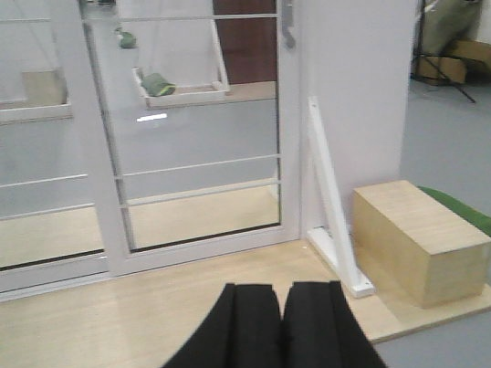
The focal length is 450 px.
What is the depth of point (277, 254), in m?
1.692
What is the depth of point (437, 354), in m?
1.281
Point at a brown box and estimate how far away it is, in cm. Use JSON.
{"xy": [434, 253], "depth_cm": 133.8}
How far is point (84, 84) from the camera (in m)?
1.287
